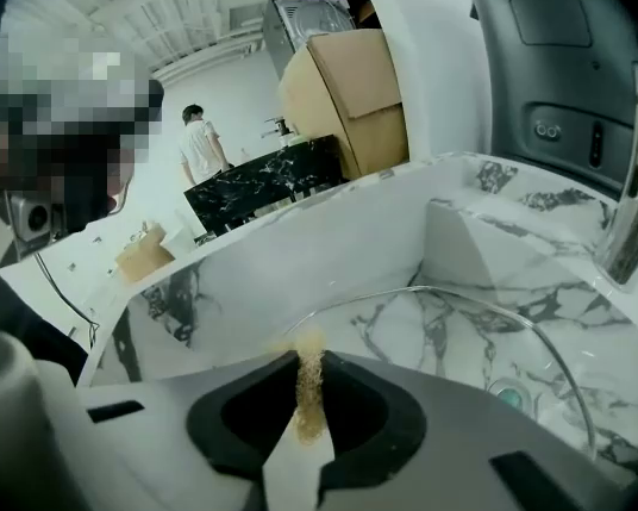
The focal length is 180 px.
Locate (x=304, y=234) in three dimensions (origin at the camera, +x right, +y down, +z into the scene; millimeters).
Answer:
(-12, -18, 149)

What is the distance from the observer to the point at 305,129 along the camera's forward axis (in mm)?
688

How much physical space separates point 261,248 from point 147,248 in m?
3.283

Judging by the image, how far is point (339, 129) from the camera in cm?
48.9

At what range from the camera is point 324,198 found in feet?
0.494

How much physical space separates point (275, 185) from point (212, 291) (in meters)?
0.478

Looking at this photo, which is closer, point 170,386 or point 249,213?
point 170,386

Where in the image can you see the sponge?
(310,399)

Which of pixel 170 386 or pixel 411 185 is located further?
pixel 411 185

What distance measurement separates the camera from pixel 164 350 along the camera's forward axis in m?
0.144

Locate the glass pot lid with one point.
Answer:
(462, 336)

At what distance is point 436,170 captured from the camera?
0.561 ft

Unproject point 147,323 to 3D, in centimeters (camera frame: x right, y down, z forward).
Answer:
(-16.4, 6.4, 12.4)

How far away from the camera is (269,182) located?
0.530m

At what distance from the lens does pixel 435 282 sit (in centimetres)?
22.8

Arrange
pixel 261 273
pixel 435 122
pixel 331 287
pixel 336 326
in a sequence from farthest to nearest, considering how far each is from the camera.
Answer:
1. pixel 435 122
2. pixel 336 326
3. pixel 331 287
4. pixel 261 273

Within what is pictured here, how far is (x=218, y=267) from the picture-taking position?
13.1cm

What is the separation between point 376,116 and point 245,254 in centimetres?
57.8

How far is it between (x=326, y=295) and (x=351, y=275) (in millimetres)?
35
